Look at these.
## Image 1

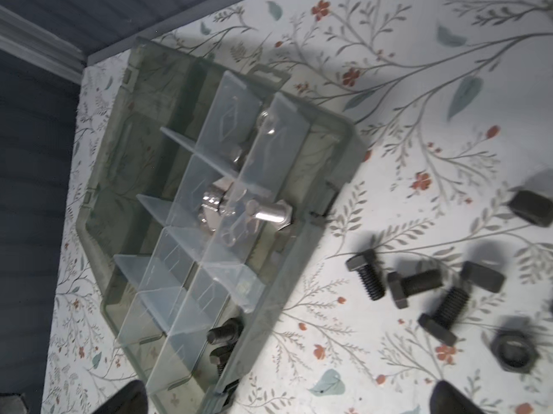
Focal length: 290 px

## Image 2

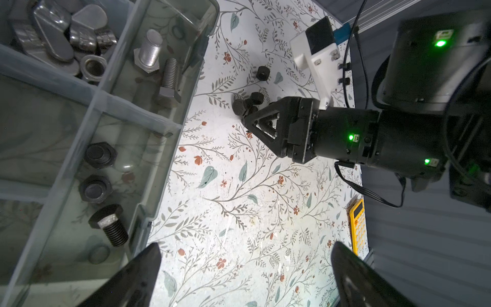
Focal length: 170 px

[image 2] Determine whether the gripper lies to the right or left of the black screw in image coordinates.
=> right
